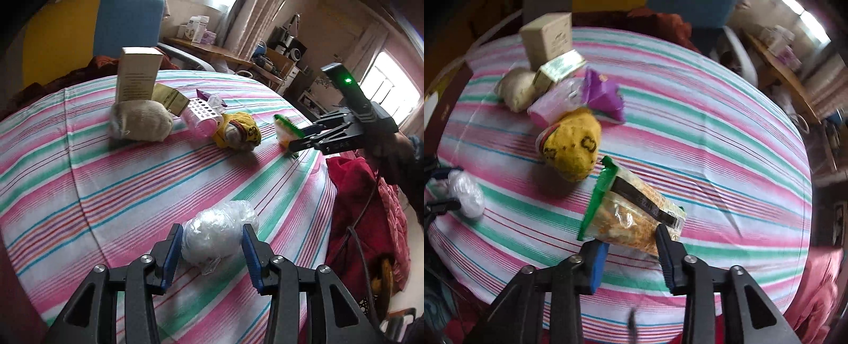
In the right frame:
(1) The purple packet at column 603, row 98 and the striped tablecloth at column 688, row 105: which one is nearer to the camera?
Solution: purple packet
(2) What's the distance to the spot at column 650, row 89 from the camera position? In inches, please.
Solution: 8.1
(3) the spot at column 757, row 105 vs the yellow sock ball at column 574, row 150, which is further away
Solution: spot at column 757, row 105
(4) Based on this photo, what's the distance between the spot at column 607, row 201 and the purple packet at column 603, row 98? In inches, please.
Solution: 4.7
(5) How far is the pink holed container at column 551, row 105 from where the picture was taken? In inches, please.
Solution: 5.4
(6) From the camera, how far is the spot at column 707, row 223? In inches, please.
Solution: 6.8
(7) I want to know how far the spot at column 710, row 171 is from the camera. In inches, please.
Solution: 7.4
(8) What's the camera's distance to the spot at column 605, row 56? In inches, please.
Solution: 8.4
